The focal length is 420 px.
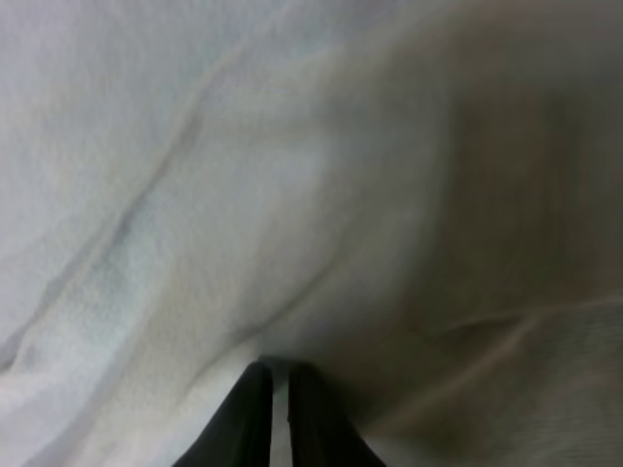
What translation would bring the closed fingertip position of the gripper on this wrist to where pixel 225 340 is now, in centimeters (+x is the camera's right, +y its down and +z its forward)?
(-1.3, -0.9, 0.5)

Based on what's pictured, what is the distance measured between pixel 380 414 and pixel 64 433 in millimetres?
106

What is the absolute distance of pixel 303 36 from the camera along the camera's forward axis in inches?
2.99

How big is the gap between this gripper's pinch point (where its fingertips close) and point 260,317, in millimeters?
16

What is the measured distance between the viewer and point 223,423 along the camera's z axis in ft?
0.210

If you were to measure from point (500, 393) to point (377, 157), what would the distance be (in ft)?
0.169

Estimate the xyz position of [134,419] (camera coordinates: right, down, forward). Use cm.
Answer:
(-5.2, 5.4, 11.8)

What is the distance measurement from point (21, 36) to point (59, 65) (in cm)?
1.3

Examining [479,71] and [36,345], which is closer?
[479,71]

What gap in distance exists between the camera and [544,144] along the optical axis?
0.230 feet

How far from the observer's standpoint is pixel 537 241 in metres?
0.074

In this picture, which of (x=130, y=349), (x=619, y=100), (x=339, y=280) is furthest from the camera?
(x=130, y=349)

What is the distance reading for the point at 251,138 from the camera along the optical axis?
8.3 cm

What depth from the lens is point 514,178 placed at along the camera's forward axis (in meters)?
0.073

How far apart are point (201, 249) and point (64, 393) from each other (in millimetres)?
75

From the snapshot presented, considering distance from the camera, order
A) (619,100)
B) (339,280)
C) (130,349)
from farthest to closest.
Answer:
(130,349) → (339,280) → (619,100)

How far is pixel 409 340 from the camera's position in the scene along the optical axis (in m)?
0.086

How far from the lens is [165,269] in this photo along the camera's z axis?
99 millimetres

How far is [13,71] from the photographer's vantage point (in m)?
0.097

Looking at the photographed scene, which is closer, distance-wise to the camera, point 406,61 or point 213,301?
point 406,61

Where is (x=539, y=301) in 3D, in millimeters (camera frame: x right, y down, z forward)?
(40, 12, 77)

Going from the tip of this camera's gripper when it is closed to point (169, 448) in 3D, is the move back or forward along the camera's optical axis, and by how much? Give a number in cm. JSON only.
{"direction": "forward", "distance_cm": 2.3}

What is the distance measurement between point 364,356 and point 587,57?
6.5 cm

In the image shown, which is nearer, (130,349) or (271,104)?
(271,104)

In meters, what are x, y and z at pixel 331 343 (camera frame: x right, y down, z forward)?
(0.004, 0.024, 0.092)

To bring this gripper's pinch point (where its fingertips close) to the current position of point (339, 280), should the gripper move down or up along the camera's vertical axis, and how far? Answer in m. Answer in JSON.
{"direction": "up", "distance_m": 0.025}

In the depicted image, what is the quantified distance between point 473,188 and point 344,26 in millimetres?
36
